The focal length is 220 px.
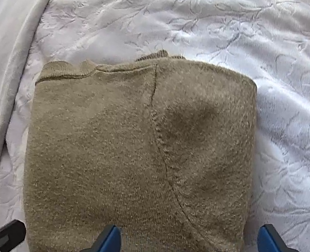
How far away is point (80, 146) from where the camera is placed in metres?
0.199

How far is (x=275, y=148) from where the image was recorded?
191mm

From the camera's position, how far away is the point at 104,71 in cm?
24.5

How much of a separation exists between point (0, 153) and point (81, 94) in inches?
8.14

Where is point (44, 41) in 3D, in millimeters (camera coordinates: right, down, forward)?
(-212, -168, 359)

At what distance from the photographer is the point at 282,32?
242 millimetres

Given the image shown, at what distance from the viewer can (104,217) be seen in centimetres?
17.5

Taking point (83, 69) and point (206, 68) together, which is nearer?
point (206, 68)

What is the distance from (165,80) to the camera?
0.675 ft

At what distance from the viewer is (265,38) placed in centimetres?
24.6

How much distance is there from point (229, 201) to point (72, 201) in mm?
138

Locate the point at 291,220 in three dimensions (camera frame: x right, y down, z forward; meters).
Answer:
(0.124, 0.082, 0.156)

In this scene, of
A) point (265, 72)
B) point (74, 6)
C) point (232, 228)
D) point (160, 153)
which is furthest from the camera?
point (74, 6)

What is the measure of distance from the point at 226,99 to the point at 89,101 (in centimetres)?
13.8

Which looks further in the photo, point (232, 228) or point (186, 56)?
point (186, 56)

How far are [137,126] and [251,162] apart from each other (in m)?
0.105

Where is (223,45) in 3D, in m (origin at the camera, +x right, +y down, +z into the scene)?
(0.083, -0.107, 0.260)

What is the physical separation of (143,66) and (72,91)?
84 millimetres

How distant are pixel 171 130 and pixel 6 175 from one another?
0.282 meters

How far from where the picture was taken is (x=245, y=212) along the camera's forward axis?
0.151 meters

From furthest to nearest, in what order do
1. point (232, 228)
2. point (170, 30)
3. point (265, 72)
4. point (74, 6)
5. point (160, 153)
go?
point (74, 6) → point (170, 30) → point (265, 72) → point (160, 153) → point (232, 228)

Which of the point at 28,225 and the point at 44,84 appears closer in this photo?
the point at 28,225

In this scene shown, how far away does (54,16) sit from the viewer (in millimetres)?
373
